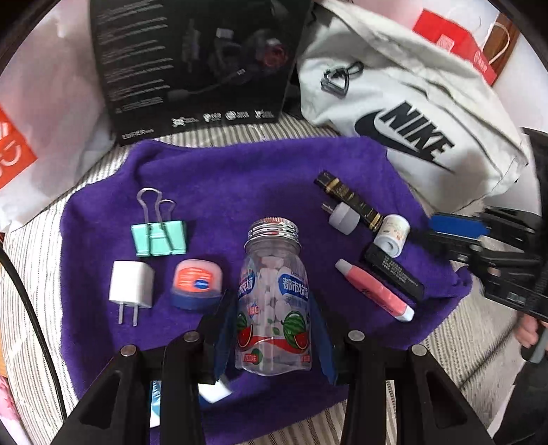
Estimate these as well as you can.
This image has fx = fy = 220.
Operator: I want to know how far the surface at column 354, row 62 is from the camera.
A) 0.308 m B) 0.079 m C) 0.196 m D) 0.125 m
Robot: C) 0.196 m
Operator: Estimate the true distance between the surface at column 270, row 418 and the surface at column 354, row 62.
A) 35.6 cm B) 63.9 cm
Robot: A) 35.6 cm
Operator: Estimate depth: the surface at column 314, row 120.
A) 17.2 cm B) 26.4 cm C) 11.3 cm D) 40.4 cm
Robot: B) 26.4 cm
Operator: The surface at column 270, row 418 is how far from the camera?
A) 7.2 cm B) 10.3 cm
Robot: B) 10.3 cm
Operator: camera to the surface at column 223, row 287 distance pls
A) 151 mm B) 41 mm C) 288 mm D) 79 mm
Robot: A) 151 mm
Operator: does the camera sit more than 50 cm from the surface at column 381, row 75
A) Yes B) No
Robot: B) No
